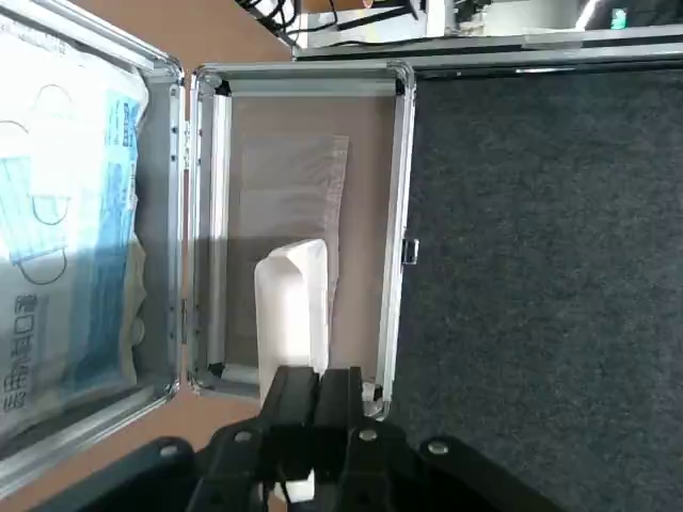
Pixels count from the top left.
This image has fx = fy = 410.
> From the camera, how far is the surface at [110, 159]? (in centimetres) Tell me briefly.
About 26 centimetres.
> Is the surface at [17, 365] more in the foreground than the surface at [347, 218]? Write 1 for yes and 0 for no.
1
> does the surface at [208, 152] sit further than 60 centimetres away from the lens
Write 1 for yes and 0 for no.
0
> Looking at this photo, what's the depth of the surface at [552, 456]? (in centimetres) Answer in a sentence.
I'd estimate 72 centimetres.
